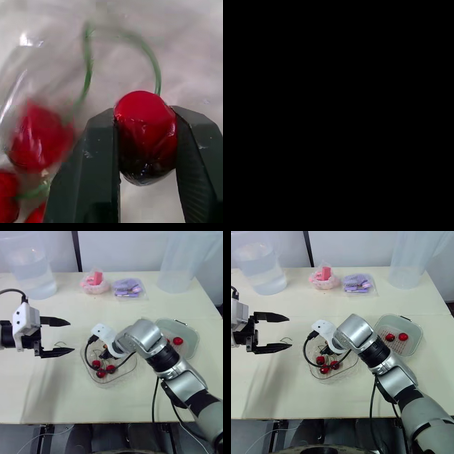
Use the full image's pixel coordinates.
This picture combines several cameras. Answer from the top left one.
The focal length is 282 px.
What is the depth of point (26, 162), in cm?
12.1
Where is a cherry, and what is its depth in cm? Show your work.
Position in the image: (144, 140)
Opposite edges: (142, 90), (152, 182)
Span in pixels = √((152 − 142)² + (182 − 90)²) = 93 px
True span ≈ 2.9 cm
Depth = focal length × true span / span in pixels = 282 × 2.9 / 93 = 8.8 cm
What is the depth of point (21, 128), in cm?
12.2
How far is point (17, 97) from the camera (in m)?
0.137
